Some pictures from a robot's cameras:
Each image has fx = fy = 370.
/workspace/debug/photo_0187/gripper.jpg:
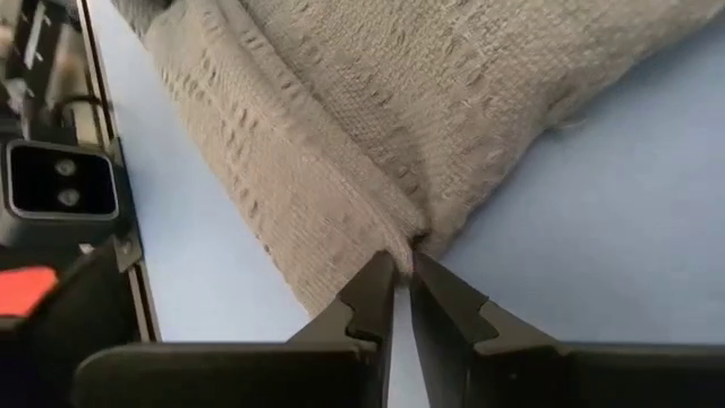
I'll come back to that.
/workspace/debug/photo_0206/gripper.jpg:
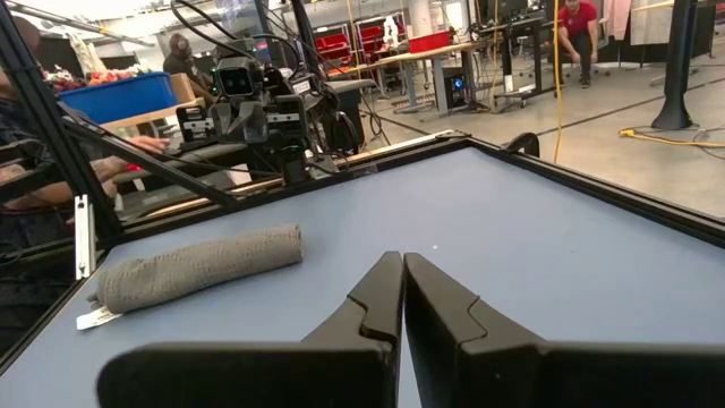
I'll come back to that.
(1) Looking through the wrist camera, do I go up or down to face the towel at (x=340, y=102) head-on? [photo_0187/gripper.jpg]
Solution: Up
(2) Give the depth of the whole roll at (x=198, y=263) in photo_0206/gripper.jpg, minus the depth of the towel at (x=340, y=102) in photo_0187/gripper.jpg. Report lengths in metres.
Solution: 0.290 metres
